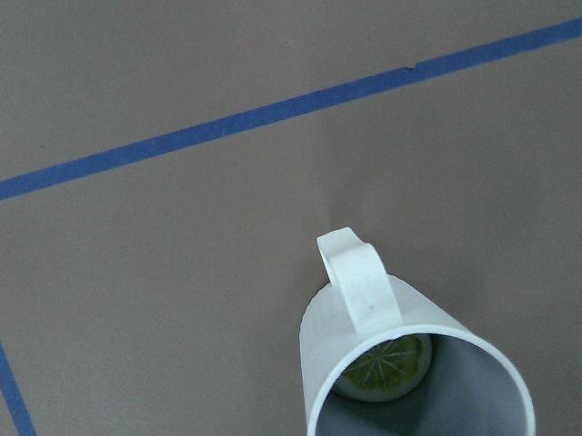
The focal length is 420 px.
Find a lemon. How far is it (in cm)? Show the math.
Location: (395, 365)
Endpoints: (340, 395), (431, 349)
Size in pixels = sqrt((431 - 340)^2 + (395 - 349)^2) = 102 px
Real size ≈ 5.5 cm
Depth = focal length * real size / size in pixels = 420 * 5.5 / 102 = 22.6 cm
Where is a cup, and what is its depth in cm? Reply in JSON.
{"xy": [471, 392], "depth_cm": 19.6}
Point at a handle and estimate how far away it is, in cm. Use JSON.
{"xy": [352, 262], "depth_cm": 15.6}
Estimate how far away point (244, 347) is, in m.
0.245
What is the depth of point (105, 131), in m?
0.228
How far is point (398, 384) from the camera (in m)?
0.231
